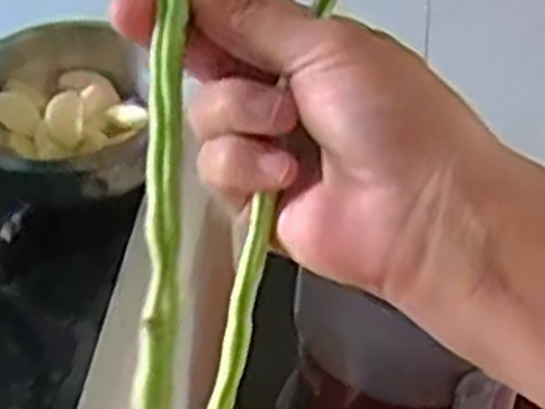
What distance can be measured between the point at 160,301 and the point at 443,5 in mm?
1538

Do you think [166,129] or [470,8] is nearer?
[166,129]

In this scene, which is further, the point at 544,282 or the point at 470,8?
the point at 470,8

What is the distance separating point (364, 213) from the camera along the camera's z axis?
0.951ft

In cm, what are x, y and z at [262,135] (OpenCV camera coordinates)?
(-0.3, -2.1, 31.0)

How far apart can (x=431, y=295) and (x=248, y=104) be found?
8.0cm

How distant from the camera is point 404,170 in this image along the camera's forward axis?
0.923ft

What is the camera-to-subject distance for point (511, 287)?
28.0 centimetres

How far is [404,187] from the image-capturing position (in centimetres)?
28.3

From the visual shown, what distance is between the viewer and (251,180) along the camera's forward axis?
0.314 meters

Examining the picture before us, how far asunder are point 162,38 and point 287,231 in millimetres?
71

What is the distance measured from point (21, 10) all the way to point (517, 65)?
3.315ft

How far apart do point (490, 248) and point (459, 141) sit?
0.101ft

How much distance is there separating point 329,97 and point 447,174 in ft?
0.133

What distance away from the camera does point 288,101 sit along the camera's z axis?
0.302 meters

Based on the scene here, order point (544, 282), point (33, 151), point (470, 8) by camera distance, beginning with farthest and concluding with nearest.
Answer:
point (470, 8), point (33, 151), point (544, 282)

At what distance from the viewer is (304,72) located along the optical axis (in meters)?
0.296

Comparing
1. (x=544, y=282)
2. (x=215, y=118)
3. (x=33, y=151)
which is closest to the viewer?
(x=544, y=282)

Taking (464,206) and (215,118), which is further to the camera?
(215,118)

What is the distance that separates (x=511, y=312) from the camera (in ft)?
0.922

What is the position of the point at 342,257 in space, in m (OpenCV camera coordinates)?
(0.021, 0.016, 0.298)

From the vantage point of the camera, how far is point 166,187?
0.289 m

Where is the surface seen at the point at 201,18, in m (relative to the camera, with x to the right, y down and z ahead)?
(-0.022, -0.058, 0.311)
